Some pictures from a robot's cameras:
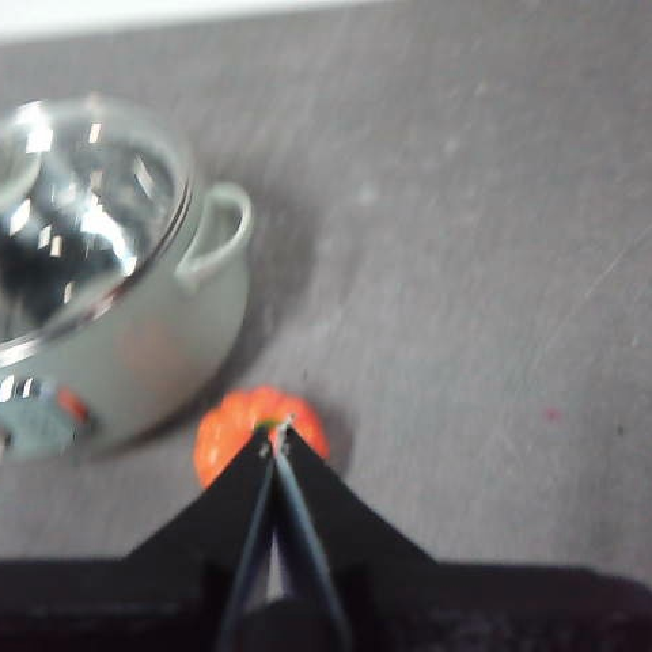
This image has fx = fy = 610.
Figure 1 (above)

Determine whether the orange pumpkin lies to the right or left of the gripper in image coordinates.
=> left
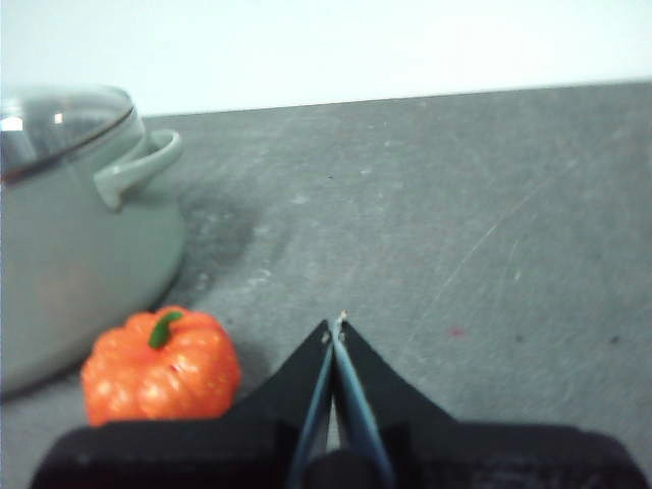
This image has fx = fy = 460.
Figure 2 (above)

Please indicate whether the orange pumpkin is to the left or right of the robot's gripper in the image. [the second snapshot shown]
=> left
